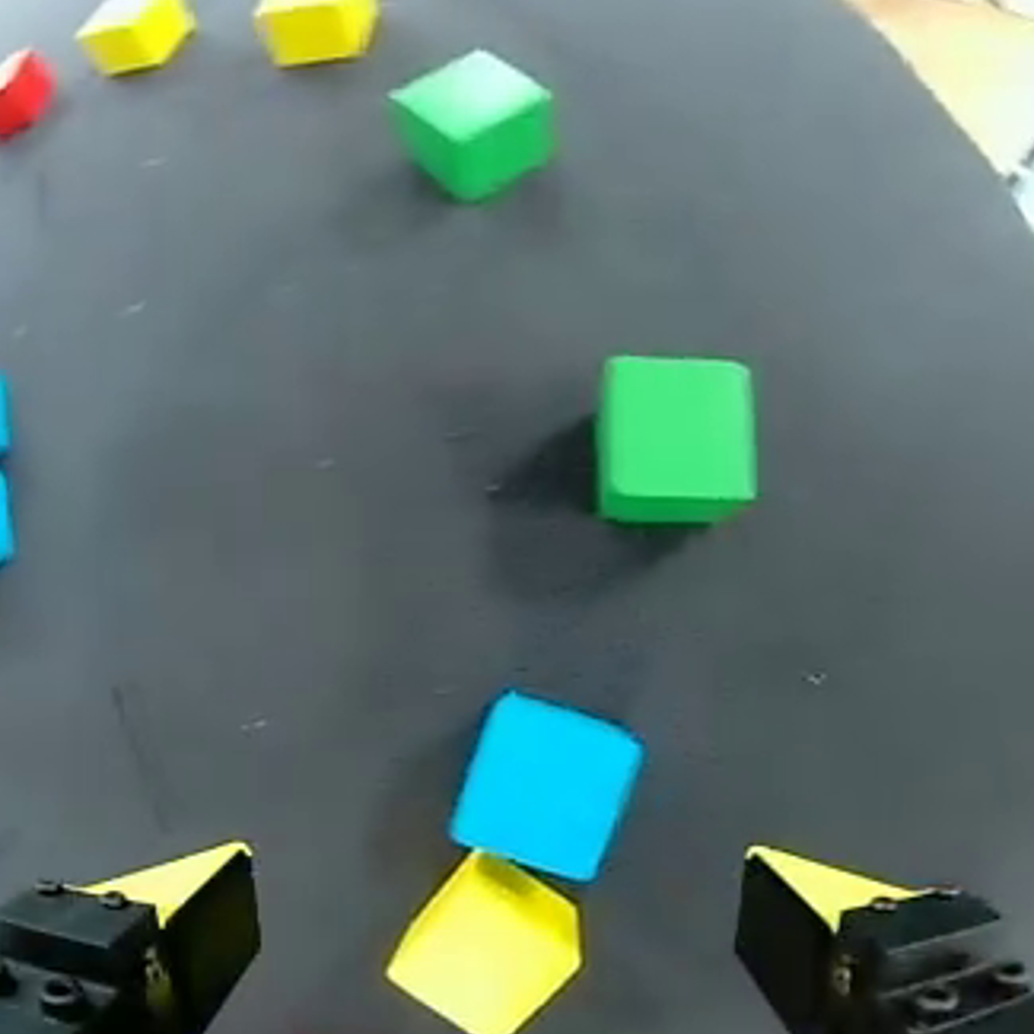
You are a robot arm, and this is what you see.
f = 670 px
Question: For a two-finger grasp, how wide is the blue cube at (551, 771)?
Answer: 3.1 cm.

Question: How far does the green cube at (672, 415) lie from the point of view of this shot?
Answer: 12.7 cm.

